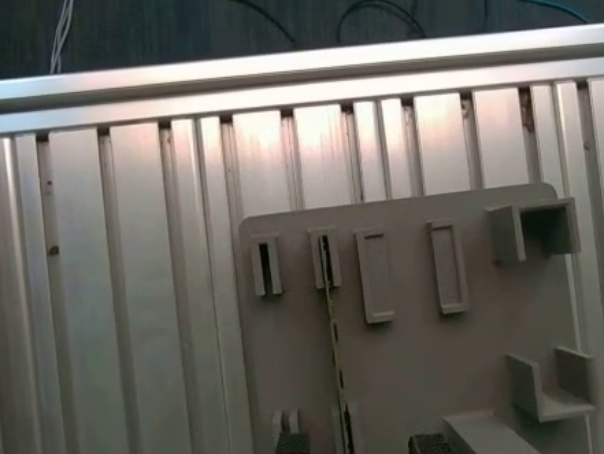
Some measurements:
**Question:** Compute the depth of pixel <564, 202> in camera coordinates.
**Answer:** 30.6 cm

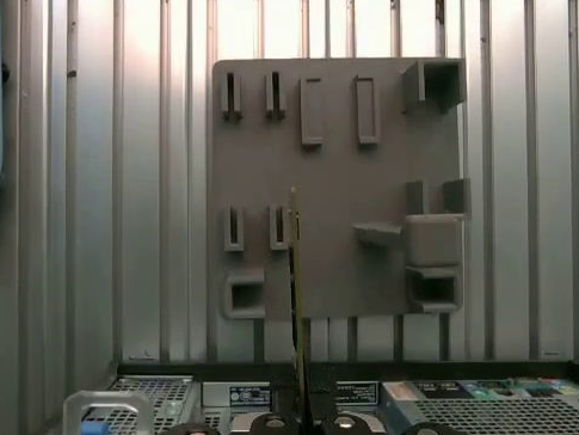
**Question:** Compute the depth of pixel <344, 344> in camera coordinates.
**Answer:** 40.5 cm

